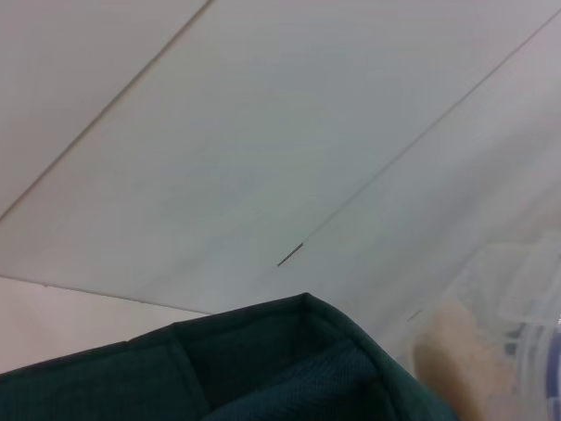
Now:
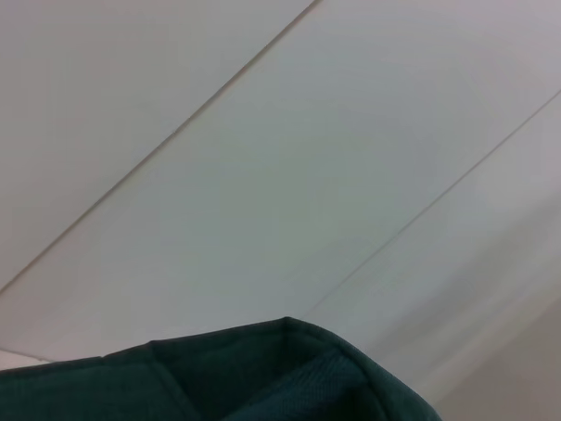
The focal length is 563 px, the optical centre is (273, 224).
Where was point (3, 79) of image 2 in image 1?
out of view
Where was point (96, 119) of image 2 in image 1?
[73, 42]
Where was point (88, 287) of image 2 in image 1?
[85, 214]
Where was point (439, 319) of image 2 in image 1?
[448, 237]
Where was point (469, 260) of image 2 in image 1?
[478, 177]
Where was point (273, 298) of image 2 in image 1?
[275, 221]
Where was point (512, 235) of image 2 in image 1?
[524, 150]
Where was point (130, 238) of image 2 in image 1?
[122, 166]
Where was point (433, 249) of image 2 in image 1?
[440, 168]
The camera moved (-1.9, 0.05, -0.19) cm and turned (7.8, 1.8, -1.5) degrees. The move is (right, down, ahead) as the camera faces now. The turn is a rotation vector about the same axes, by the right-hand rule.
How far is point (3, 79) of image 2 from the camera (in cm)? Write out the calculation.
Match in image 1: out of view, so can't triangulate
Depth by eye ≈ 30.2 cm
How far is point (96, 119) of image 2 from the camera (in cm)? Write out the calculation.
Match in image 1: (73, 42)
Lens distortion: small
With the camera's turn undone = (73, 42) rotated by (-7.8, -1.8, 1.5) degrees = (64, 117)
Disparity in x = 64 - 96 = -32 px
Pixels from centre = 64 - 273 = -209 px
Depth = (focal length × move right - pixels from centre × move ahead) / disparity = (563 × (-1.9) - (-209) × (-0.19)) / (-32) = (-1069.7 - 39.71) / (-32) = -1109.41 / (-32) = 34.7 cm
